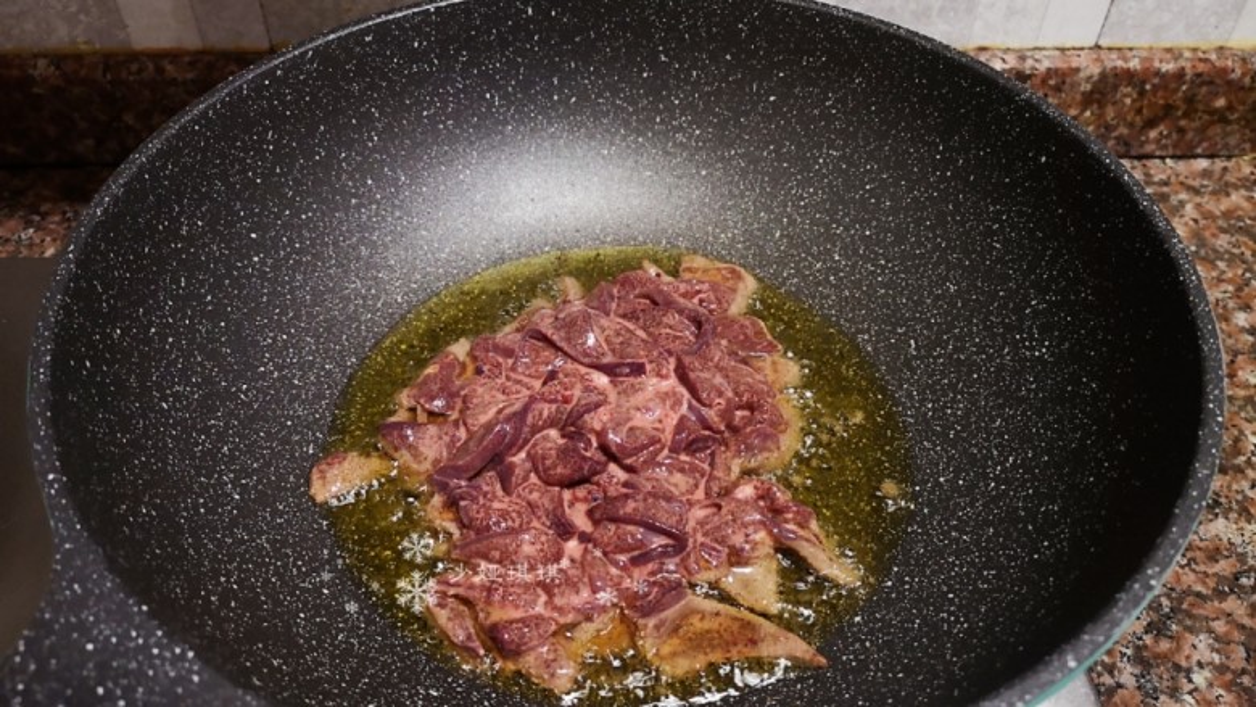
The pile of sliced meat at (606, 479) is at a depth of 44 centimetres.
